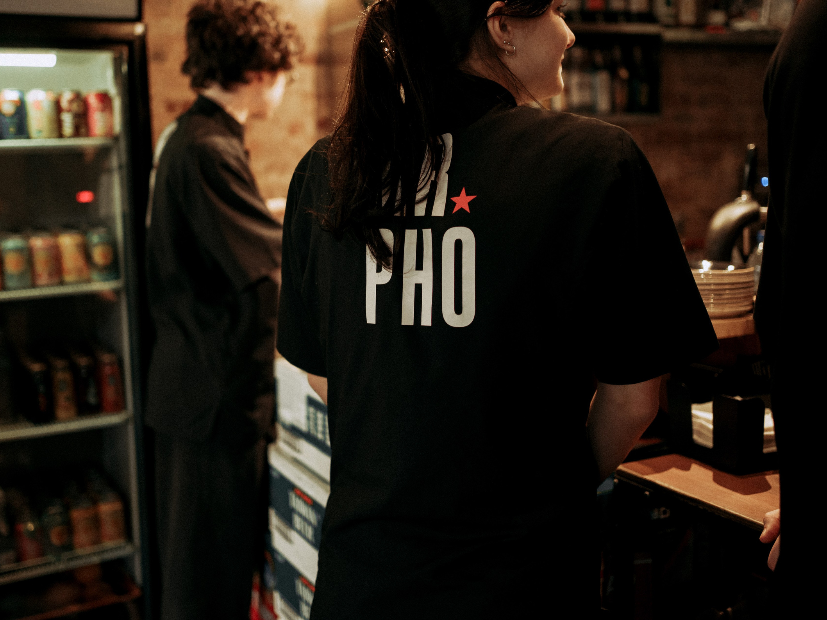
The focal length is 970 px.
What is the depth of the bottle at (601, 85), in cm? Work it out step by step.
Opposite edges: (600, 50), (601, 114)
Actual span ~ 25.4 cm
Span in pixels = sqrt((601 - 600)**2 + (114 - 50)**2) = 64 px
Distance = focal length * actual span / span in pixels = 970 * 25.4 / 64 = 385.0 cm
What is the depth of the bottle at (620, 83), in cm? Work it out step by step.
Opposite edges: (619, 46), (619, 113)
Actual span ~ 26.7 cm
Span in pixels = 113 - 46 = 67 px
Distance = focal length * actual span / span in pixels = 970 * 26.7 / 67 = 386.6 cm
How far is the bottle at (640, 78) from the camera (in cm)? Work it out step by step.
Opposite edges: (640, 45), (641, 111)
Actual span ~ 26.6 cm
Span in pixels = sqrt((641 - 640)**2 + (111 - 45)**2) = 66 px
Distance = focal length * actual span / span in pixels = 970 * 26.6 / 66 = 390.9 cm
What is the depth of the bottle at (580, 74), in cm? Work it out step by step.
Opposite edges: (577, 45), (579, 112)
Actual span ~ 26.4 cm
Span in pixels = sqrt((579 - 577)**2 + (112 - 45)**2) = 67 px
Distance = focal length * actual span / span in pixels = 970 * 26.4 / 67 = 382.2 cm
